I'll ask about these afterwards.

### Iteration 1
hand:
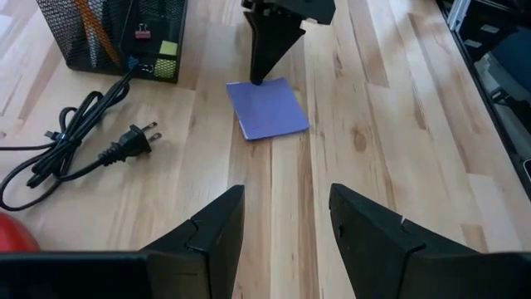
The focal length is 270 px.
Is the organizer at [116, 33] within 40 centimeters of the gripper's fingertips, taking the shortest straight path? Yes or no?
yes
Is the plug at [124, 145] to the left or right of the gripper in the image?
left

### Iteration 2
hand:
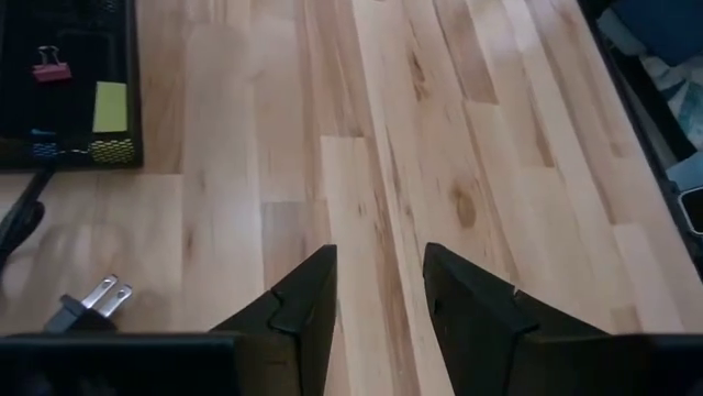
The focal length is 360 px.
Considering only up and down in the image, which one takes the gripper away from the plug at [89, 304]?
up
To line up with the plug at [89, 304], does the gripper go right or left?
left
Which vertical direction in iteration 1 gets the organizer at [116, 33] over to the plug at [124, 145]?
down
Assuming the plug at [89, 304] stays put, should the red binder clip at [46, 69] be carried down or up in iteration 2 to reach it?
down
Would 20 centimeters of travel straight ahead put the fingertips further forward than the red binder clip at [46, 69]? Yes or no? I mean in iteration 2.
yes
